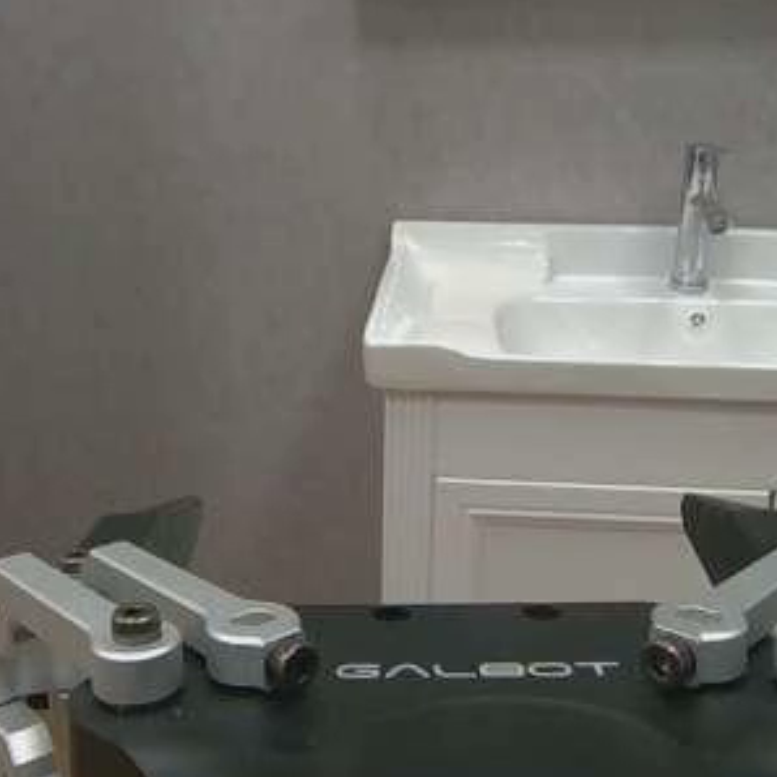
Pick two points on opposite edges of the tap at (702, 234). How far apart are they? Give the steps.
Physical span ≈ 19.7 cm
Opposite edges: (695, 294), (713, 144)
Apparent span = √((713 − 695)² + (294 − 144)²) = 151 px
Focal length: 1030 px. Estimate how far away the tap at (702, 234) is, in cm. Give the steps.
Depth = focal length × physical span ÷ apparent span = 1030 × 19.7 ÷ 151 = 134.4 cm
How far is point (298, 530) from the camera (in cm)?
156.5
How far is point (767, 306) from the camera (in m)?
1.303
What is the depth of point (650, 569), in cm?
102.9
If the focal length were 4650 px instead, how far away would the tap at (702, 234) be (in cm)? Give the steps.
Depth = focal length × physical span ÷ apparent span = 4650 × 19.7 ÷ 151 = 606.7 cm
